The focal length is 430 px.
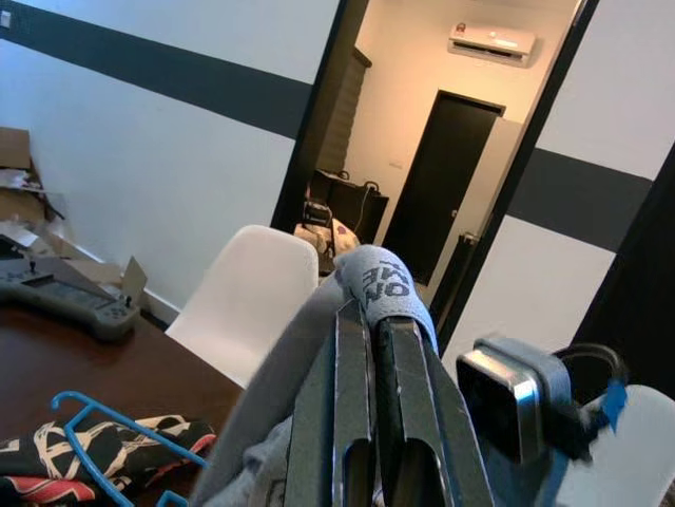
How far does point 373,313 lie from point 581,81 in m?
1.437

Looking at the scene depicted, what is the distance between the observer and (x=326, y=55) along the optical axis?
5.178 ft

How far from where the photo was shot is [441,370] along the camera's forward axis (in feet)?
0.262

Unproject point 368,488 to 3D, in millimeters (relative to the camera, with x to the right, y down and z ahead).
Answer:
(4, 37, 65)

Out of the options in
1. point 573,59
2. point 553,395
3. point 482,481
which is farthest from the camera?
point 573,59

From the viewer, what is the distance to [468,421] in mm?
71

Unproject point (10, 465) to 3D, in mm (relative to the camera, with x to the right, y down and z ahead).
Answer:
(-268, 177, 343)

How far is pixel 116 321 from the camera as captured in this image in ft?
2.054

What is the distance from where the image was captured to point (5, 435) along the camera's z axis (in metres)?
0.425

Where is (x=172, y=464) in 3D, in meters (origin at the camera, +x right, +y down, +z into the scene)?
(-0.172, 0.222, 0.432)

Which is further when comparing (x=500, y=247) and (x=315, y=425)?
(x=500, y=247)

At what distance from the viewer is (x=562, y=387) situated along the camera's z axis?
182mm

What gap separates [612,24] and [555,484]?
143.5cm

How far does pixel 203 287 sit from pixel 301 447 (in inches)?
47.38

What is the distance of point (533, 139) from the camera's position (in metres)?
1.303

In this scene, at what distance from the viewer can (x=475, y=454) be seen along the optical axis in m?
0.066

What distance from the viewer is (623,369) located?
19.9 centimetres

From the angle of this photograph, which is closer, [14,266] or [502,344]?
[502,344]

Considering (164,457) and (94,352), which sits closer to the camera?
(164,457)

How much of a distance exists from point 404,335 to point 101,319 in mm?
647

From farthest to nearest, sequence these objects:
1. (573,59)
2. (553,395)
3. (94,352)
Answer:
1. (573,59)
2. (94,352)
3. (553,395)

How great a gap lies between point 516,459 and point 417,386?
135mm

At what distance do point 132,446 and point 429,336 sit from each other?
0.430 m
